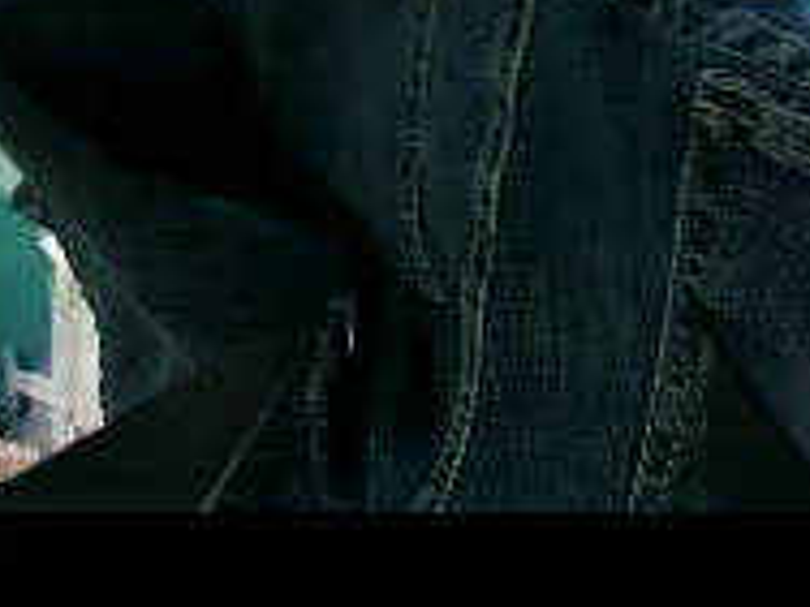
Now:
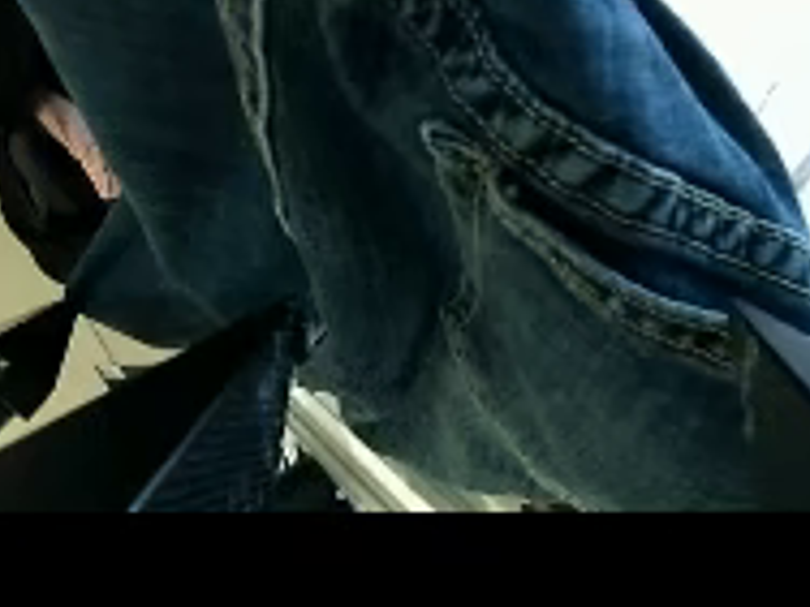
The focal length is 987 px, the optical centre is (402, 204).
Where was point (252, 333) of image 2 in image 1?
on the gripper
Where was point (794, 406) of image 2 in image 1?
on the gripper
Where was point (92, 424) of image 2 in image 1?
on the gripper
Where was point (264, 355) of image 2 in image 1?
on the gripper
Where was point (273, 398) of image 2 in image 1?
on the gripper
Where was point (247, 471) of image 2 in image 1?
on the gripper
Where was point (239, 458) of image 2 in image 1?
on the gripper
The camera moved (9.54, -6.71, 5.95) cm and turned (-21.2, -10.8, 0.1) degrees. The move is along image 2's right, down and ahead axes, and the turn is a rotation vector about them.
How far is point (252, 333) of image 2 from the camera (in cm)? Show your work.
Match in image 1: it moves with the camera, so can't triangulate
Estimated depth ~ 14.9 cm
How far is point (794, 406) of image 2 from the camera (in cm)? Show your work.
Match in image 1: it moves with the camera, so can't triangulate
Estimated depth ~ 13.4 cm
